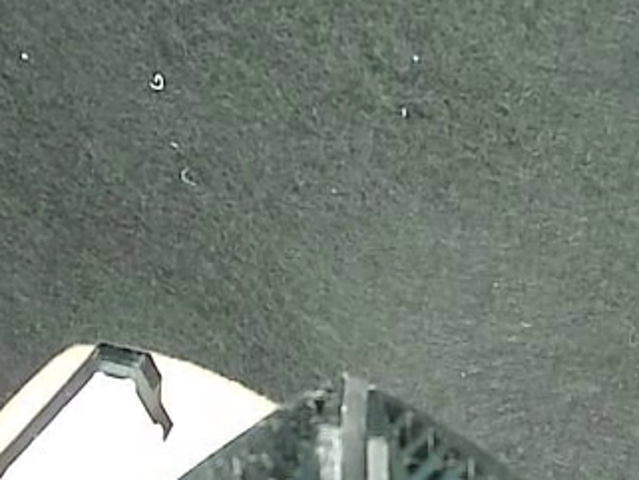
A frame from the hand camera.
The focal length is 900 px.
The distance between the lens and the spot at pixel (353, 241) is 212 mm.
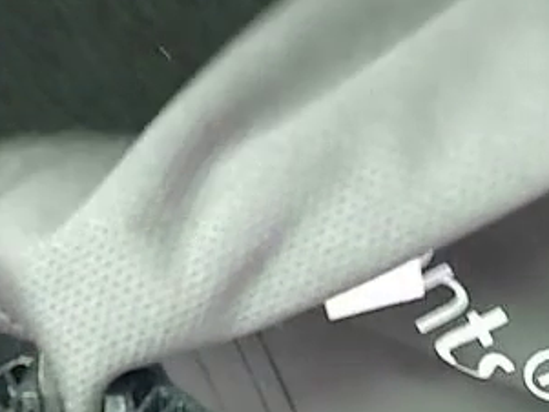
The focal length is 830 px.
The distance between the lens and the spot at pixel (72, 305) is 120 mm.
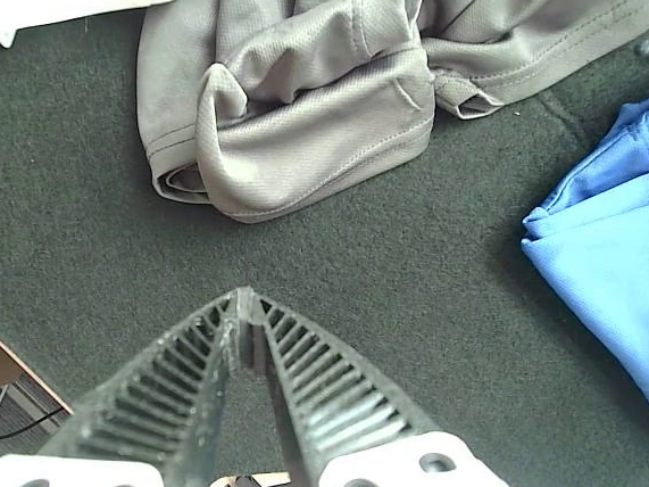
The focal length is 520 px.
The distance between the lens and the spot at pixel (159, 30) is 221 mm.
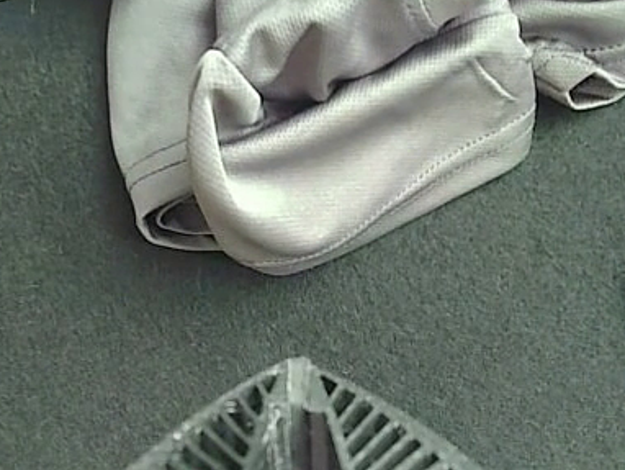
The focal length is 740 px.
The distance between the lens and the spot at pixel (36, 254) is 278 mm.
